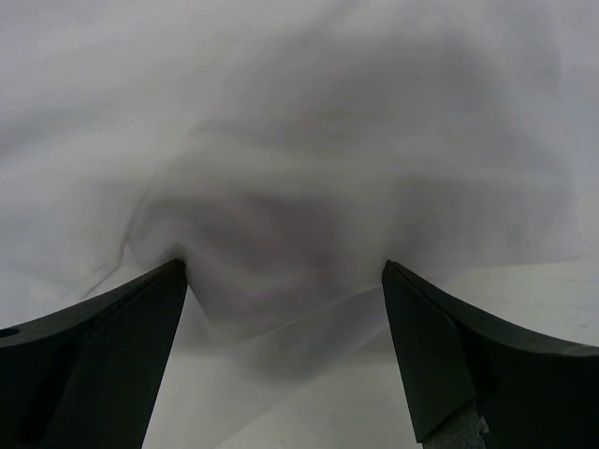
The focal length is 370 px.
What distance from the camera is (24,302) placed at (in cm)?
17.1

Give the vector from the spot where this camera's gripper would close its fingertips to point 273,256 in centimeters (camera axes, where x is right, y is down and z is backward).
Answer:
(-0.4, -0.6, -0.1)

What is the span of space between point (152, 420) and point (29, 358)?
0.16 metres

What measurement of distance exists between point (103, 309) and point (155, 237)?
0.200ft

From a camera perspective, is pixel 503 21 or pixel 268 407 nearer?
pixel 503 21

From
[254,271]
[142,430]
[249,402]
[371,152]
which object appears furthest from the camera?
[249,402]

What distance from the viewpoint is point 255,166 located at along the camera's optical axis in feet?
0.45

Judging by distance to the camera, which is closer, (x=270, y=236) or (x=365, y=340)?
(x=270, y=236)

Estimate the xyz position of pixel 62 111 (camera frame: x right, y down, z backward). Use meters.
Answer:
(-0.088, -0.044, -0.134)

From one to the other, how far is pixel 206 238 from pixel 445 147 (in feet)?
0.32

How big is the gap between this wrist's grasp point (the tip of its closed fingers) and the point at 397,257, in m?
0.05

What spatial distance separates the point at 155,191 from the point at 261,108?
5.2 centimetres

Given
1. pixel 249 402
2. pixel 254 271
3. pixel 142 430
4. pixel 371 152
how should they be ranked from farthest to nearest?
pixel 249 402
pixel 254 271
pixel 371 152
pixel 142 430

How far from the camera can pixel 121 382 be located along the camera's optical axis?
0.10 metres

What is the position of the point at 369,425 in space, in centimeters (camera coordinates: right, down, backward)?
(3.7, 10.5, -19.5)

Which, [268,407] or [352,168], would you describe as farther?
[268,407]

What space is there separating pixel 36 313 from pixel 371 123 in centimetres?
17.6

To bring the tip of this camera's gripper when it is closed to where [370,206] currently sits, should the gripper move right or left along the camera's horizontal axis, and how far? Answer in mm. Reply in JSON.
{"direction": "right", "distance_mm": 33}

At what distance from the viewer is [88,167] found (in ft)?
0.47

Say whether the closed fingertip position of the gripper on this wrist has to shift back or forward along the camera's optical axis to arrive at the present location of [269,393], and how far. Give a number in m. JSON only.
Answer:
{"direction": "forward", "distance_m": 0.039}

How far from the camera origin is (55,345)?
70 mm

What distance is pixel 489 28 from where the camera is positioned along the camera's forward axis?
0.12m

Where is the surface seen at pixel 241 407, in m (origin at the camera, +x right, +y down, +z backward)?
(-0.031, 0.094, -0.194)

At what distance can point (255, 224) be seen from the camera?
0.14 m

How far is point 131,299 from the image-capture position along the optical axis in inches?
4.00

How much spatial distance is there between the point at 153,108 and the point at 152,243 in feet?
0.18

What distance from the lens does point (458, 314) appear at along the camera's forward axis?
0.09m
